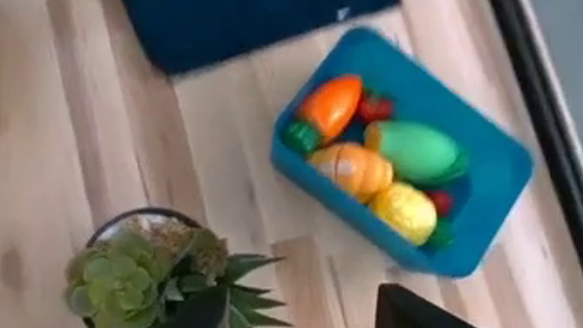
How far must the arm move sideways so the gripper is aligned with the carrot?
Right 4.8 centimeters
Could you tell me how far to the left or right the tub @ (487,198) is from the fingers?
Right 18.0 centimeters
Distance from the jaw tips to the yellow lemon along the approach axis?
About 30.9 centimeters
Estimate the left/right move needed to align the gripper with the yellow lemon.
Right 10.0 centimeters
How far in front of the end effector tip, along its axis, is the tub?
About 34.8 centimeters
